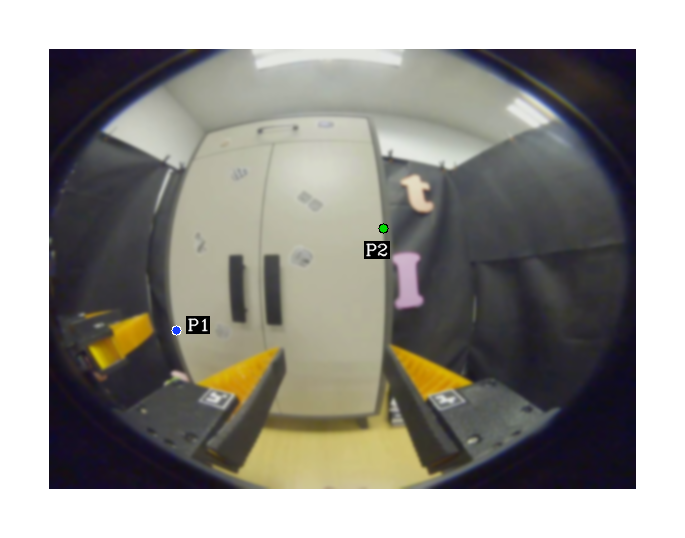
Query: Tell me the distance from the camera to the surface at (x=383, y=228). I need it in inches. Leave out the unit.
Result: 15.4
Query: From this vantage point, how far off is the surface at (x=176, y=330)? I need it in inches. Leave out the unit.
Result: 13.3
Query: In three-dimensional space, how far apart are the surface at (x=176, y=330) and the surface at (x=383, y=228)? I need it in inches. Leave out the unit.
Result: 22.5
